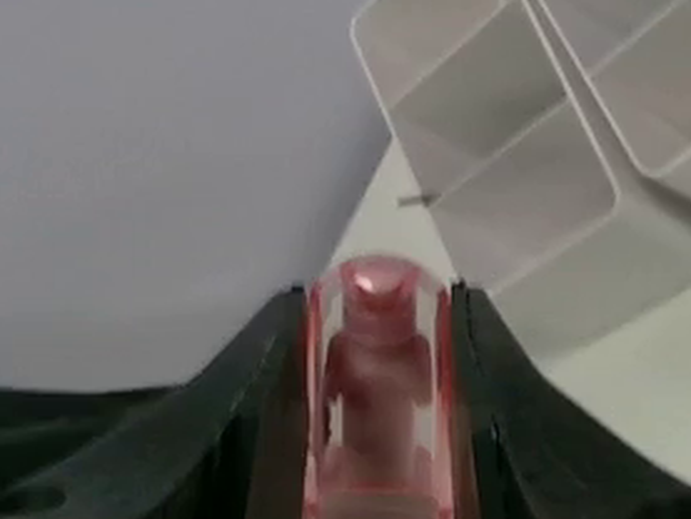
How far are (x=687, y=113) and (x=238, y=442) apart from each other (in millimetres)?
361

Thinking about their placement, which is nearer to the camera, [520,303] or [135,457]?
[135,457]

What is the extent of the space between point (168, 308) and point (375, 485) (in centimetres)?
55.6

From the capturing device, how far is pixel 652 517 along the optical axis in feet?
0.122

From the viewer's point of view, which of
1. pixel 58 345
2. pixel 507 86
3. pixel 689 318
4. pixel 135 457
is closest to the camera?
pixel 135 457

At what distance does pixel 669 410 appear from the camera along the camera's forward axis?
0.418 m

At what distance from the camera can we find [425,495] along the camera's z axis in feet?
0.534

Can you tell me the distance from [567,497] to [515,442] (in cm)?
1.5

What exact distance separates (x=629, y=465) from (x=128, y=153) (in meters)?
0.600

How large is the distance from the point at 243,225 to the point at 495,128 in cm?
27.1

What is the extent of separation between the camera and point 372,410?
0.512 ft

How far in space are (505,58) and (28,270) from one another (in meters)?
0.363

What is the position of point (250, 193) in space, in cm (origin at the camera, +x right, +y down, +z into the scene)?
(-6.5, -4.7, 69.6)

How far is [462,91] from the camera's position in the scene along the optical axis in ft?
1.509

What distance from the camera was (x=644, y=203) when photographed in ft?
1.265

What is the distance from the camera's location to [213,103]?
0.663 meters

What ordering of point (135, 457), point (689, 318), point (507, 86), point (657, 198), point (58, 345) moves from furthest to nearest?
point (58, 345), point (507, 86), point (689, 318), point (657, 198), point (135, 457)

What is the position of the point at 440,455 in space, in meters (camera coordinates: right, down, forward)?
(0.016, 0.031, 0.161)

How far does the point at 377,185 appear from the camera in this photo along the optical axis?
68.3 cm

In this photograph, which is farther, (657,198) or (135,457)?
(657,198)

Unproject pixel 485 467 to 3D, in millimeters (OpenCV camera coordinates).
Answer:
(12, 18, 87)

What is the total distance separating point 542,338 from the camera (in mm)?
478

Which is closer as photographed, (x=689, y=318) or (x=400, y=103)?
(x=689, y=318)
